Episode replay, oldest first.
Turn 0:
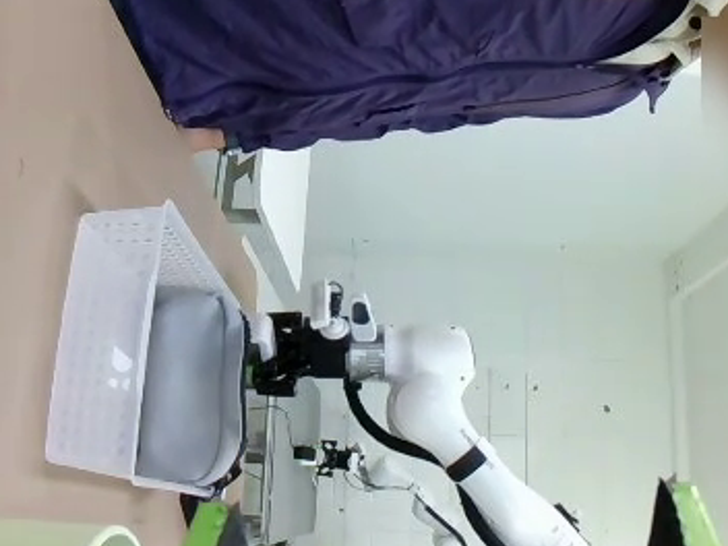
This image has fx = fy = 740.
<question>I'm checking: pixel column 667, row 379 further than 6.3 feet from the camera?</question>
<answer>Yep.</answer>
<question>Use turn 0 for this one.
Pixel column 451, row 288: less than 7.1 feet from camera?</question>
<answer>Nope.</answer>
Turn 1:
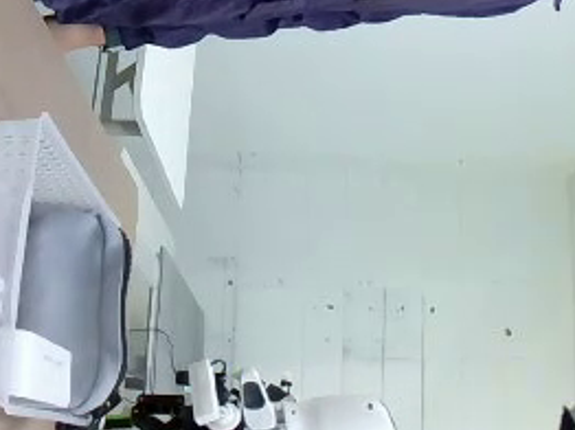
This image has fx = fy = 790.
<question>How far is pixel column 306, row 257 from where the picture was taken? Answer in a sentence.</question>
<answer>That's 12.6 feet.</answer>
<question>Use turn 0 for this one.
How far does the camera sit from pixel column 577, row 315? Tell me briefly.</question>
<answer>Somewhere near 12.6 feet.</answer>
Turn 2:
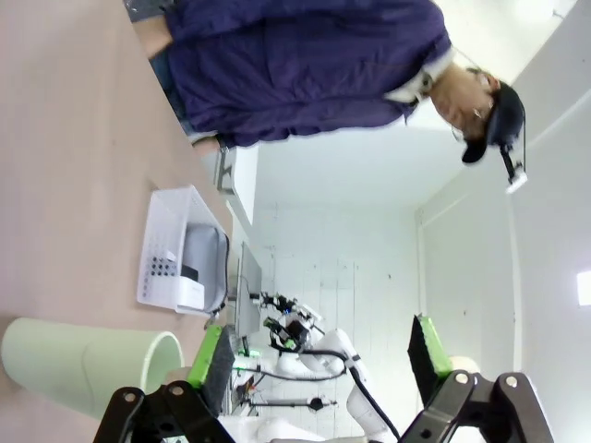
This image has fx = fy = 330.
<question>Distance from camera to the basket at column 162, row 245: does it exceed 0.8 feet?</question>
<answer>Yep.</answer>
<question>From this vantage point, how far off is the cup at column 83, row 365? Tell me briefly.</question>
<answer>Estimated at 0.6 feet.</answer>
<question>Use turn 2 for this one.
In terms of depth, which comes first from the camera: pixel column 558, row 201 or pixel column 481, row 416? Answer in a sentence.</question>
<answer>Pixel column 481, row 416 sits closer.</answer>
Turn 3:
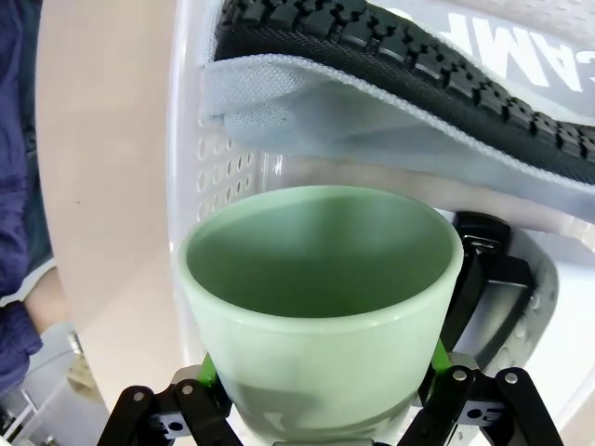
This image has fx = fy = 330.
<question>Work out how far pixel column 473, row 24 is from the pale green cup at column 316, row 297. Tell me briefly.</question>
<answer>0.5 feet</answer>
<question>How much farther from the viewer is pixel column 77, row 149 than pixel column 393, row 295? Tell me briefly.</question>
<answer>0.2 feet farther.</answer>
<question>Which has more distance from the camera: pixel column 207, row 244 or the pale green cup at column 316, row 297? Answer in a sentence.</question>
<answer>I think the pale green cup at column 316, row 297.</answer>
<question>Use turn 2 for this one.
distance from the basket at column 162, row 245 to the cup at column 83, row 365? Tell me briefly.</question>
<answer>Approximately 1.1 feet.</answer>
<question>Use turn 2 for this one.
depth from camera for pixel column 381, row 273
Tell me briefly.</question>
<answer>Approximately 12.3 feet.</answer>
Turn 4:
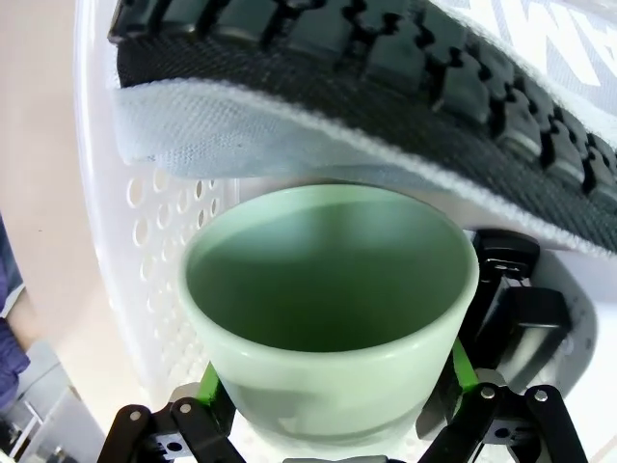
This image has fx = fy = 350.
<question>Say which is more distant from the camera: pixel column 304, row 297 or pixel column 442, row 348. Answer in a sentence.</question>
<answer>The farther one is pixel column 304, row 297.</answer>
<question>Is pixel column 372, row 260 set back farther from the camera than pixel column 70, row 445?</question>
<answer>Nope.</answer>
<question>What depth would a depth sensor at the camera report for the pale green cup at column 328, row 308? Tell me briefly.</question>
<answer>Roughly 0.5 feet.</answer>
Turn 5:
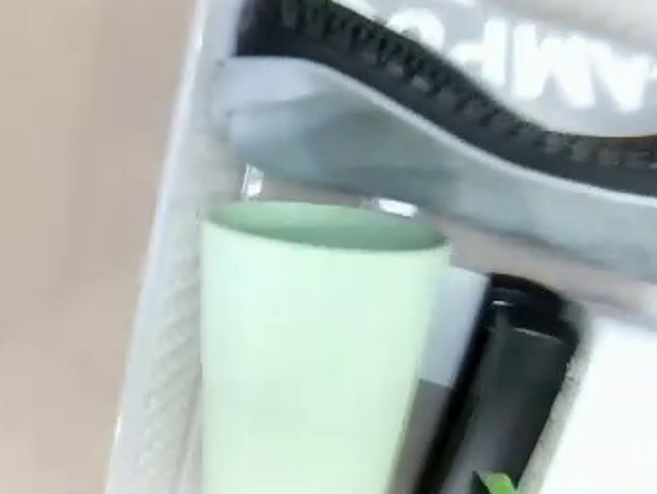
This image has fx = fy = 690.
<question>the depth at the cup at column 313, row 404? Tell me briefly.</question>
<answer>Roughly 0.6 feet.</answer>
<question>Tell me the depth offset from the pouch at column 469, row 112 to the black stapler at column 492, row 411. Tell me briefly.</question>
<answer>0.2 feet farther.</answer>
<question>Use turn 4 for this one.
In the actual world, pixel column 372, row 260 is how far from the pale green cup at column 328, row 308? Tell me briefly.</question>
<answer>Close to 0.1 feet.</answer>
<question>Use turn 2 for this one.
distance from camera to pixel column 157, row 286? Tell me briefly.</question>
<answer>About 1.6 feet from the camera.</answer>
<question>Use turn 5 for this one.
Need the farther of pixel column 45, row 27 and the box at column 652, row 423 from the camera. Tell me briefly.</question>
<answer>Pixel column 45, row 27, I'd say.</answer>
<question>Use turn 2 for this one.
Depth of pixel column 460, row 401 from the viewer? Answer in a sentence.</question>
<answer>It's about 0.3 feet away.</answer>
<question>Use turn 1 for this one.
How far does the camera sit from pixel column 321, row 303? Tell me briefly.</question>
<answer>Roughly 12.3 feet from the viewpoint.</answer>
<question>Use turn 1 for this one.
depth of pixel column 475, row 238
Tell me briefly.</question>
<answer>Depth: 12.7 feet.</answer>
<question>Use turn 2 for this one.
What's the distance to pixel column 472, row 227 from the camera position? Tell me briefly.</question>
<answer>9.3 feet.</answer>
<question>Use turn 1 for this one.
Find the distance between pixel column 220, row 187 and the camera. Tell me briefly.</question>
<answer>13.0 feet from the camera.</answer>
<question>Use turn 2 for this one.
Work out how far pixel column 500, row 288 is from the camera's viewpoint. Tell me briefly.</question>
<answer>Close to 7.6 feet.</answer>
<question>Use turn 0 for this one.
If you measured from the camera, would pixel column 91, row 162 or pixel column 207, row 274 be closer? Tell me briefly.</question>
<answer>Pixel column 91, row 162, I think.</answer>
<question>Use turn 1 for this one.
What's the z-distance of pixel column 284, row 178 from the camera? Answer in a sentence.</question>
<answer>It's 13.0 feet away.</answer>
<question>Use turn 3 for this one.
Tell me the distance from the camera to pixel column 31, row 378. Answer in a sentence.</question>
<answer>Pixel column 31, row 378 sits about 5.5 feet away.</answer>
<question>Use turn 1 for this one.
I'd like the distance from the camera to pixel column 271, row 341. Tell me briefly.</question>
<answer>Maybe 12.1 feet.</answer>
